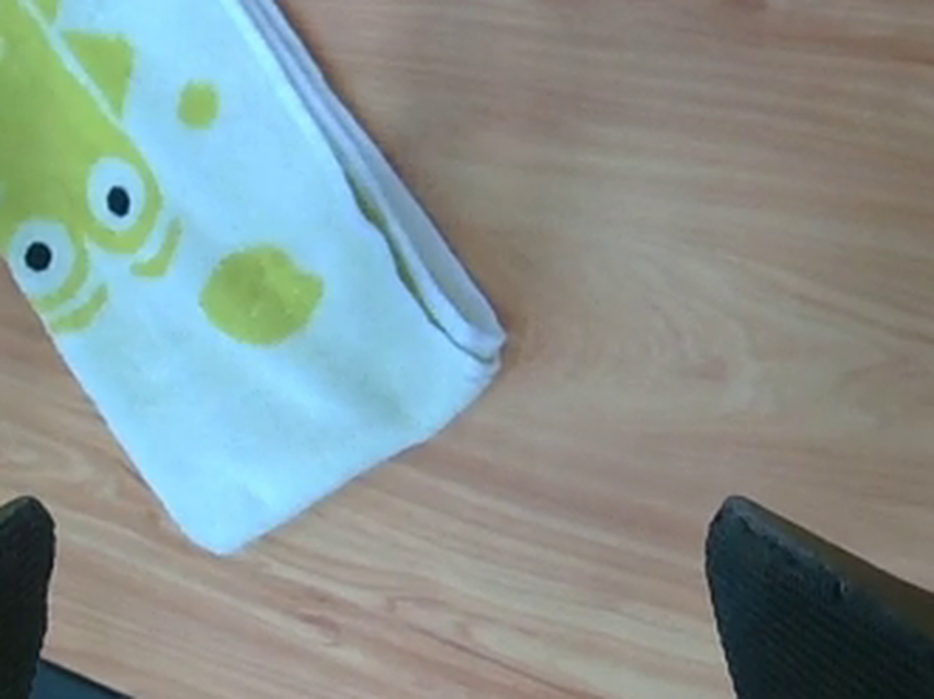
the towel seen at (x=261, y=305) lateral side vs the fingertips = left
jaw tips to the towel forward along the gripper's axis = 6 in
